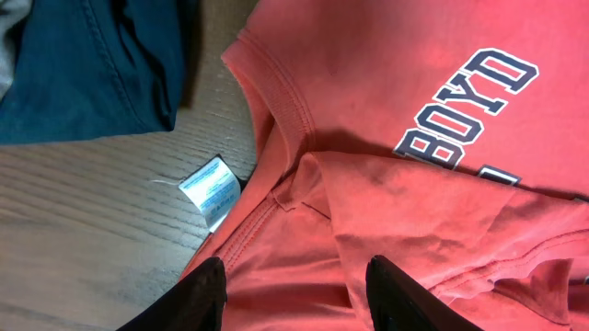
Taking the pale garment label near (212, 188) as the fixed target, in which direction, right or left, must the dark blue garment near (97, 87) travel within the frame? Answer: right
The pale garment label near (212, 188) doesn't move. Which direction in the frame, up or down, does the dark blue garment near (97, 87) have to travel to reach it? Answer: down
